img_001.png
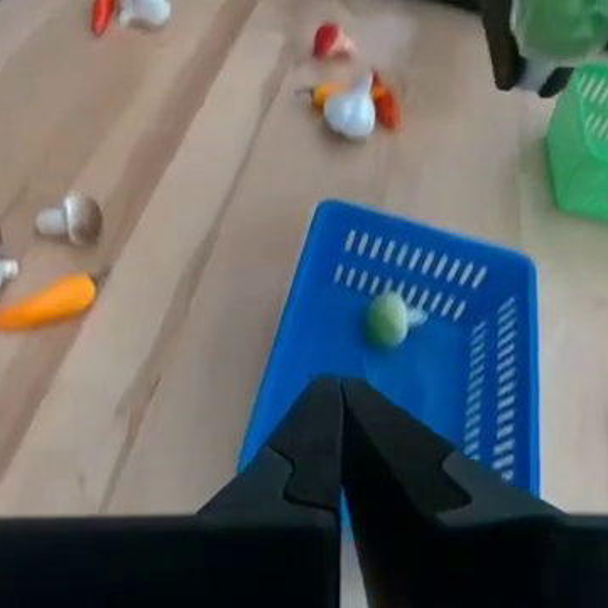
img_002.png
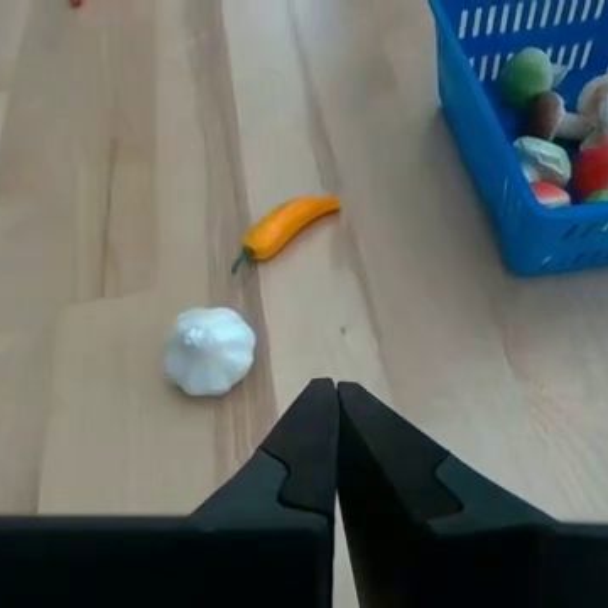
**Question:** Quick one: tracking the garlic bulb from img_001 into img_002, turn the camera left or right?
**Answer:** left

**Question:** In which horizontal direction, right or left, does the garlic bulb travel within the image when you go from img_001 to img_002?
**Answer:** left

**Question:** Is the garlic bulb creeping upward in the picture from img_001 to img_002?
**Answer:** no

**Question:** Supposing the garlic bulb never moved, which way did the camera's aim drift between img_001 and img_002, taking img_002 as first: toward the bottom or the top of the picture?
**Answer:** the bottom

